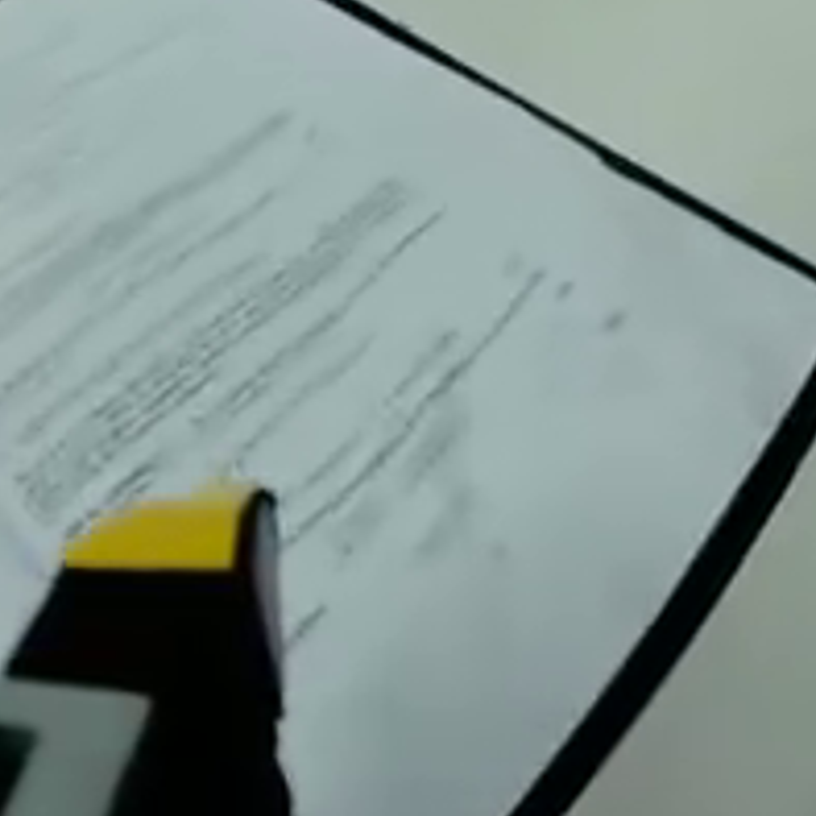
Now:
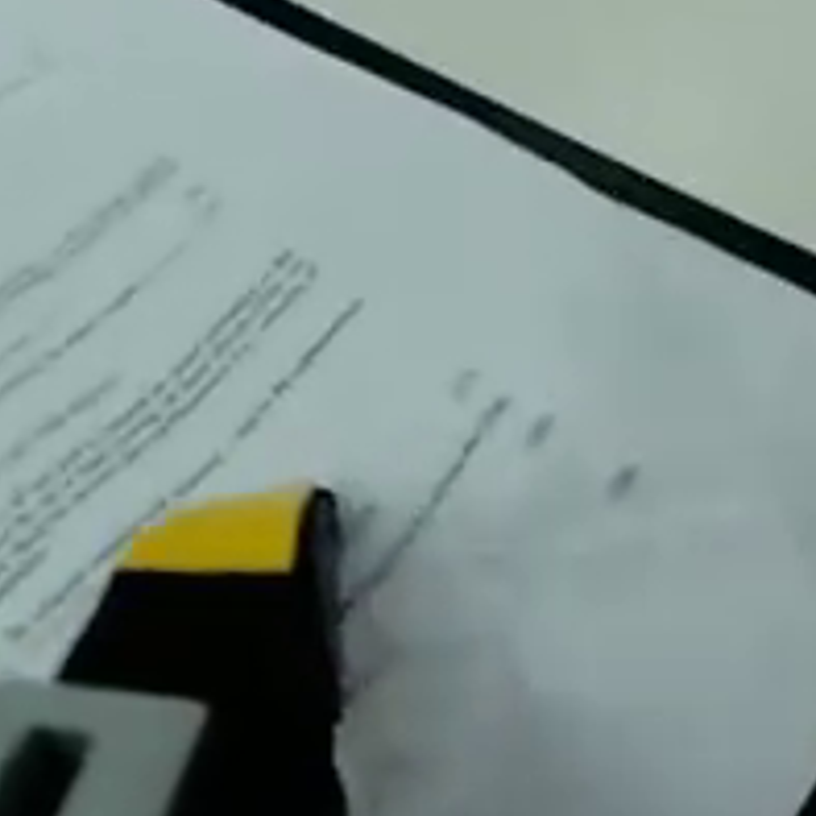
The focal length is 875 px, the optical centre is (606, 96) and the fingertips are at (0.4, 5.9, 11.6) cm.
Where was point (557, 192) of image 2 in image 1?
[571, 161]
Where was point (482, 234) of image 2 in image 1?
[522, 181]
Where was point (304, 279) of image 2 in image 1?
[403, 198]
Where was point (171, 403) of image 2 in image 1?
[310, 272]
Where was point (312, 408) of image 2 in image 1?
[403, 280]
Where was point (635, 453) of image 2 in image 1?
[617, 322]
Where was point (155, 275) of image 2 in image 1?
[286, 186]
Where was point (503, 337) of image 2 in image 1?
[536, 243]
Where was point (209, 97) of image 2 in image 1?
[318, 70]
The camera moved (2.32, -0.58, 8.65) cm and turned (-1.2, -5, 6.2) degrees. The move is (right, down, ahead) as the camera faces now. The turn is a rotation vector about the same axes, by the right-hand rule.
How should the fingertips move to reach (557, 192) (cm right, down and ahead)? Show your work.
Match in image 1: (571, 161)
Lens distortion: small
Corrected for the turn = (571, 161) rotated by (1.2, 5, -6.2) degrees = (653, 142)
Shift in x = 653 - 557 = 96 px
Pixels from centre = 653 - 606 = 47 px
Depth = (focal length · move right - pixels from centre · move ahead) / shift = (875 · 2.32 - 47 · 8.65) / 96 = (2030 - 406.55) / 96 = 1623.45 / 96 = 16.9 cm
Right of the camera = (x - centre x) · depth / focal length = (557 - 606) · 16.9 / 875 = -0.9 cm
Down from the camera = (y - centre y) · depth / focal length = (192 - 96) · 16.9 / 875 = 1.9 cm
Offset = (right, down, depth) - fingertips = (-0.9, 1.9, 16.9) - (0.4, 5.9, 11.6) = (-1.3, -4.0, 5.3) cm
Between the fingers? no
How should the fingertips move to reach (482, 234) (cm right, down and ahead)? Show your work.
Match in image 1: (522, 181)
Lens distortion: small
Corrected for the turn = (522, 181) rotated by (1.2, 5, -6.2) degrees = (607, 167)
Shift in x = 607 - 482 = 125 px
Pixels from centre = 607 - 606 = 1 px
Depth = (focal length · move right - pixels from centre · move ahead) / shift = (875 · 2.32 - 1 · 8.65) / 125 = (2030 - 8.65) / 125 = 2021.35 / 125 = 16.2 cm
Right of the camera = (x - centre x) · depth / focal length = (482 - 606) · 16.2 / 875 = -2.3 cm
Down from the camera = (y - centre y) · depth / focal length = (234 - 96) · 16.2 / 875 = 2.6 cm
Offset = (right, down, depth) - fingertips = (-2.3, 2.6, 16.2) - (0.4, 5.9, 11.6) = (-2.7, -3.3, 4.6) cm
Between the fingers? no
